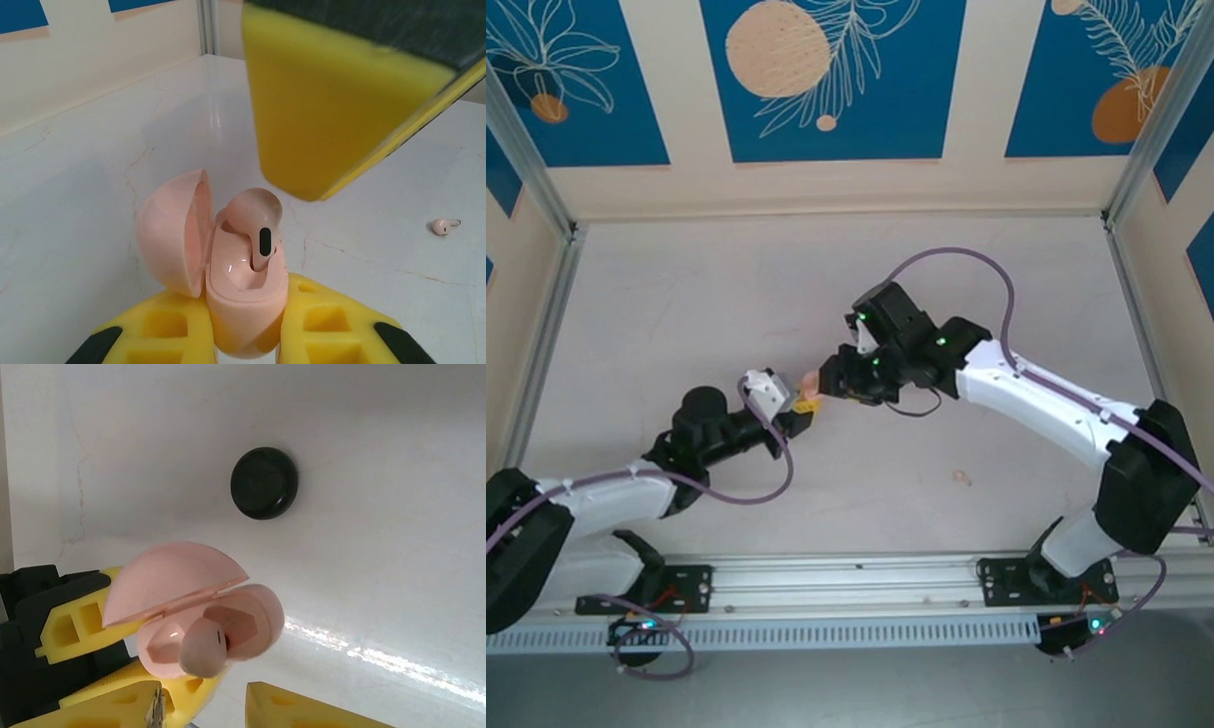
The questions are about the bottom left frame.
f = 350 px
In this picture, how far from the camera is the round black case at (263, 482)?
About 23.4 centimetres
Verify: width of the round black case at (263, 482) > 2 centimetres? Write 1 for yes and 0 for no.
1
